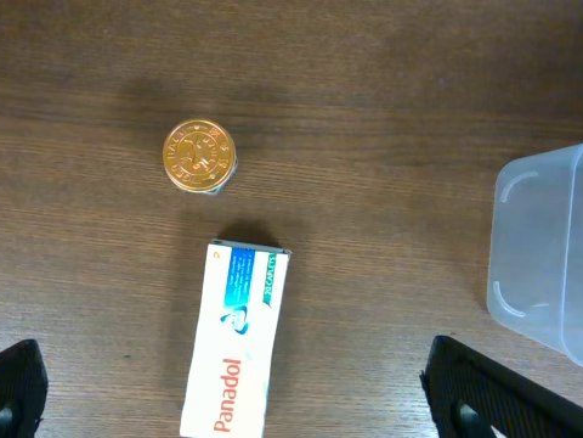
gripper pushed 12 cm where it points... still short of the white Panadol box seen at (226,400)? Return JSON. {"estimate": false}
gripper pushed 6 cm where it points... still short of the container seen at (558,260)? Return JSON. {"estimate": true}
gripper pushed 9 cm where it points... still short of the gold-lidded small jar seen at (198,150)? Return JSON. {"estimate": true}
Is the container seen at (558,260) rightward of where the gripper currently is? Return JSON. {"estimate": true}
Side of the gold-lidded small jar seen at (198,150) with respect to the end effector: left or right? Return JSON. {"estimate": "left"}
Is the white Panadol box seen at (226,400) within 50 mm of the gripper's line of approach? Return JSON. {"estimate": false}
